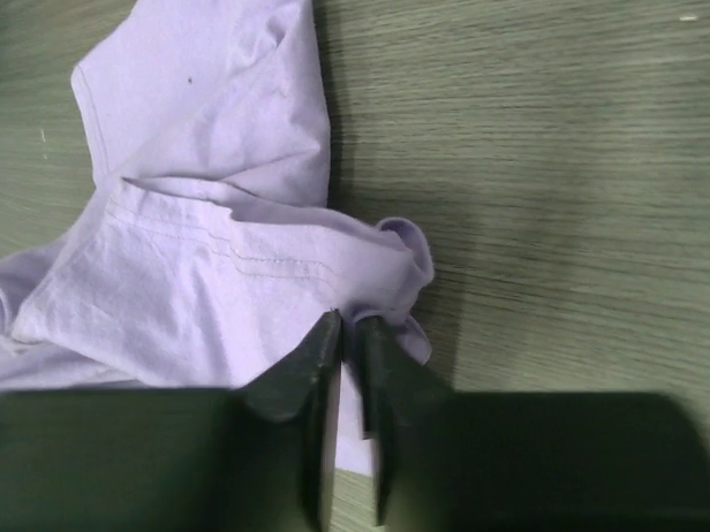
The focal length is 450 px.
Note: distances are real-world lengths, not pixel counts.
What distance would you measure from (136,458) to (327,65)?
0.205 meters

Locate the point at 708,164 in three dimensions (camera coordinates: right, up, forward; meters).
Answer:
(0.107, 0.031, 0.134)

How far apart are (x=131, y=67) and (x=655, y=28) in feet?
0.930

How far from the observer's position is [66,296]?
230mm

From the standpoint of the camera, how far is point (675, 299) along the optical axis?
0.469 ft

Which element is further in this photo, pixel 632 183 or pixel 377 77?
pixel 377 77

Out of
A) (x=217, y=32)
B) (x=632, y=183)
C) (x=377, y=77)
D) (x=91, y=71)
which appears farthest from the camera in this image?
(x=91, y=71)

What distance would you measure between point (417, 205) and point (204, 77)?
147mm

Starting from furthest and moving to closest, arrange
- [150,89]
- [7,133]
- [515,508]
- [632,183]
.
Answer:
1. [7,133]
2. [150,89]
3. [632,183]
4. [515,508]

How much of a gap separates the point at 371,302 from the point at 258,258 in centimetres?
5.9

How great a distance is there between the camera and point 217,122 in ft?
0.733

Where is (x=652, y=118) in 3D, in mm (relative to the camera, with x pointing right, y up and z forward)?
(94, 47, 140)

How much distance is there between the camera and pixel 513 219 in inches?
6.66

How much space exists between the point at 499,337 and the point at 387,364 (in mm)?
96

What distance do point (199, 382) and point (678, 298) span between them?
195 mm

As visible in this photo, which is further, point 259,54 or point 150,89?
point 150,89

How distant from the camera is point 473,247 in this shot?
179mm

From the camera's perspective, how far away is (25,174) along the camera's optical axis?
407 millimetres

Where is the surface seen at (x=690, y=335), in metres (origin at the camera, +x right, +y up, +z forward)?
(0.108, -0.022, 0.142)

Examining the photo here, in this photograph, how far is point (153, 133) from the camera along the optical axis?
28.1 cm

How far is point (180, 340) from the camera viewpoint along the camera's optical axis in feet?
0.719

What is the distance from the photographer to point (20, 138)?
40.3 centimetres

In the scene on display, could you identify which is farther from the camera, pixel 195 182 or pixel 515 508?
pixel 195 182
